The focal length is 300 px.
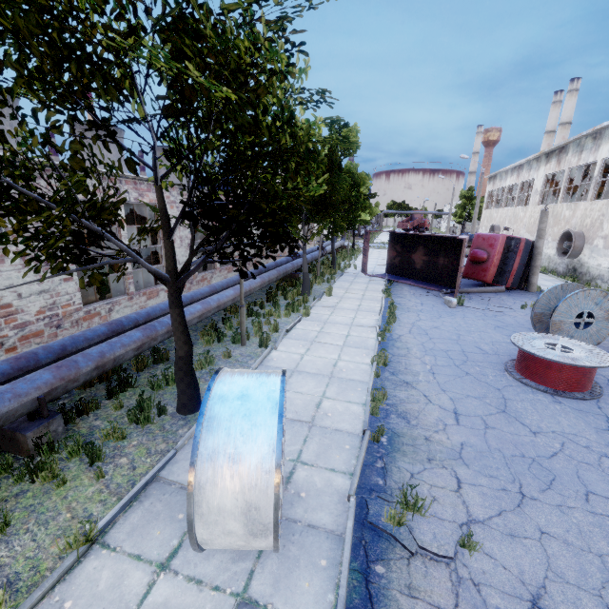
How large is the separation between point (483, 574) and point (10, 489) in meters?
6.54

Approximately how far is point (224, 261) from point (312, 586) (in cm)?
490

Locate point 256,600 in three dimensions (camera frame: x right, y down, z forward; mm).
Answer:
(-519, 3200, 3287)

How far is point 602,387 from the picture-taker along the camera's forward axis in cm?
762

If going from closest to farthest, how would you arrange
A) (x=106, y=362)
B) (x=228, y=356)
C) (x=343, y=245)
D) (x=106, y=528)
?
(x=106, y=528), (x=106, y=362), (x=228, y=356), (x=343, y=245)

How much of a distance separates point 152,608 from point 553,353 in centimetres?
910

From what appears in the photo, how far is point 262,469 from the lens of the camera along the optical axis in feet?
9.92

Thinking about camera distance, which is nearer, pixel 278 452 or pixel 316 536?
pixel 278 452

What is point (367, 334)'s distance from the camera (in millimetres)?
10797

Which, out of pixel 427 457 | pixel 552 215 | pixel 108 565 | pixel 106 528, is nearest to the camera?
pixel 108 565

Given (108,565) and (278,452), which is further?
(108,565)

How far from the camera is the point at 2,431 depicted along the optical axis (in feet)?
16.6

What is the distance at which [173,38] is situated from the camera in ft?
11.2

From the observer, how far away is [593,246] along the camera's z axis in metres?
19.7

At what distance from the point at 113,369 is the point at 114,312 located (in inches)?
130

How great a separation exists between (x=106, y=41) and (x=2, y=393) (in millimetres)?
5105

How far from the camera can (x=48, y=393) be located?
5.14 metres

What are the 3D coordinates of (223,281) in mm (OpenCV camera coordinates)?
(-3371, -966, 12617)

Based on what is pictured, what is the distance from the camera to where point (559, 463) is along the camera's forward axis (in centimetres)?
526

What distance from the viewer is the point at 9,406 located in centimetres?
462

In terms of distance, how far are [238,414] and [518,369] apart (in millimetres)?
8206

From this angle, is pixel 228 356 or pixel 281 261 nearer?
pixel 228 356

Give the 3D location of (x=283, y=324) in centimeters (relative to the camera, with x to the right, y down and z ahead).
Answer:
(-81, 77, 1150)
